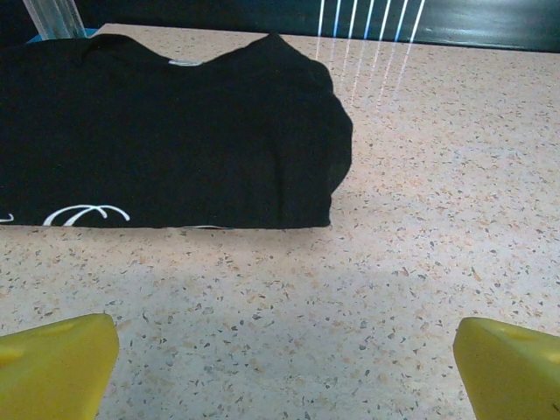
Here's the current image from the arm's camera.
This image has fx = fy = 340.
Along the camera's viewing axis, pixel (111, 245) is 19.7 centimetres out.
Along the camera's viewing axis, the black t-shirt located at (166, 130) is 19.4 centimetres out.
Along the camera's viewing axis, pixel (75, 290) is 17.7 centimetres out.
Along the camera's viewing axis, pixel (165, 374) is 15.1 centimetres out.
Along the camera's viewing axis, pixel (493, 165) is 25.3 centimetres out.
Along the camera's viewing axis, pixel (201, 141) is 18.8 centimetres out.
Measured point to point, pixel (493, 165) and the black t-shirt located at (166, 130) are 23.3 centimetres apart.
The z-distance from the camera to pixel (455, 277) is 18.8 centimetres.
